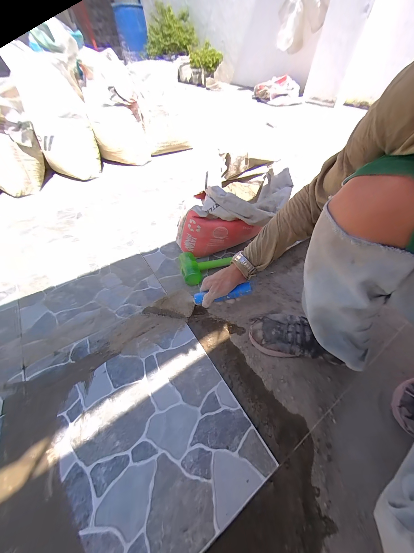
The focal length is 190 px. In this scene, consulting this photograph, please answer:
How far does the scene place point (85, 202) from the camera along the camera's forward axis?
969 millimetres

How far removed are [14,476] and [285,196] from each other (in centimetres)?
92.9

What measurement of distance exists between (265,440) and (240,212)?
1.812 feet

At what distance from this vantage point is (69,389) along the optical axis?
46.2 centimetres

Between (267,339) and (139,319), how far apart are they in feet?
1.214

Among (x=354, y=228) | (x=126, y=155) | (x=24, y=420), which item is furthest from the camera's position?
(x=126, y=155)

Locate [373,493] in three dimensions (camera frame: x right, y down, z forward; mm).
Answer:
(320, 417, 371)

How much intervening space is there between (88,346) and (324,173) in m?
0.682

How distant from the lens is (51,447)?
0.398m

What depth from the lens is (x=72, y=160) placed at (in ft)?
3.403

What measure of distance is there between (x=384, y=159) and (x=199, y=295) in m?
0.406

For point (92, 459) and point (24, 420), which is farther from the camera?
point (24, 420)

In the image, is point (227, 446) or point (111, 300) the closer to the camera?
point (227, 446)

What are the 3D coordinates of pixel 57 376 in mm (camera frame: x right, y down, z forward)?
(-373, 249, 482)

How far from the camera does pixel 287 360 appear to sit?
494mm

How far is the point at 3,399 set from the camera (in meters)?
0.448

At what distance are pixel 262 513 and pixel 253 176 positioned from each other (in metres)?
0.905

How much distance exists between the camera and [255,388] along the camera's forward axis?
0.469 m

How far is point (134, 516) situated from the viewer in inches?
13.49

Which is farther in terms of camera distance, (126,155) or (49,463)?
(126,155)

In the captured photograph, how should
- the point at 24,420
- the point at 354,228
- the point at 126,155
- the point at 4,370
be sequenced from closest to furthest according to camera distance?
the point at 354,228
the point at 24,420
the point at 4,370
the point at 126,155

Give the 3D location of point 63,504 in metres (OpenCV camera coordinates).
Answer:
(-0.263, 0.416, 0.351)

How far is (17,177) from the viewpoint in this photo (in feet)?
3.040
